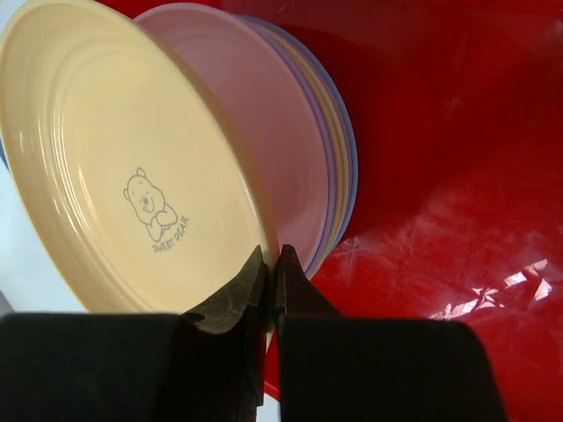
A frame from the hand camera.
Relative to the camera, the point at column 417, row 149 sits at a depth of 21 cm.
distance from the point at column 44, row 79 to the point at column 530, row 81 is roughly 25 cm
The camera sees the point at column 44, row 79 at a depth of 18 cm.
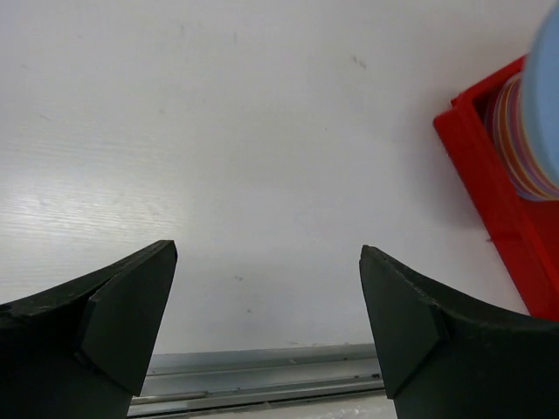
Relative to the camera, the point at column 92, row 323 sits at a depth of 9 cm.
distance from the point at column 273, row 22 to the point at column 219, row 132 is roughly 17 cm
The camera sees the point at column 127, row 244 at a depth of 37 cm.
